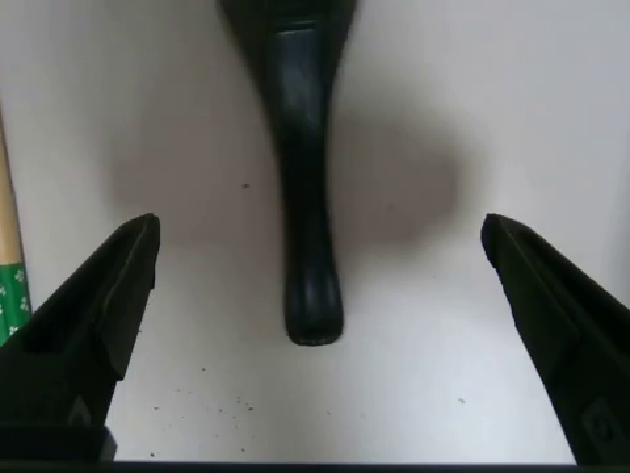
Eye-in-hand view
[INFO] the black spoon at (307, 157) depth value (mm): 153
[INFO] depth at the surface at (477, 280) (mm): 173
[INFO] the surface at (554, 34) distance from lens (mm): 153
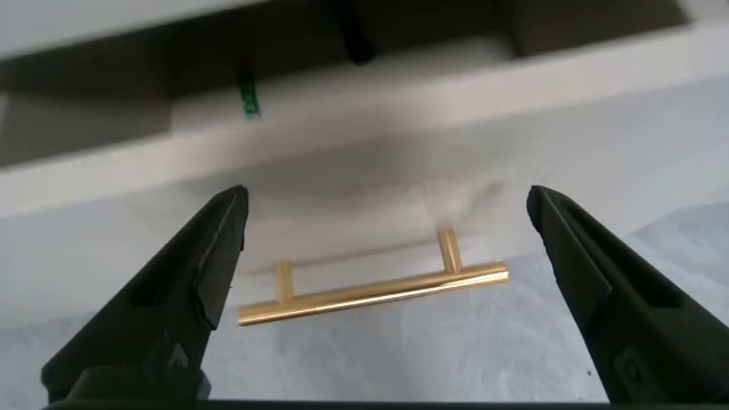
[INFO] the surface at (227, 355) depth value (mm): 690
[INFO] depth at the surface at (318, 386) (mm): 651
[INFO] the surface at (535, 341) distance from lens (mm): 599
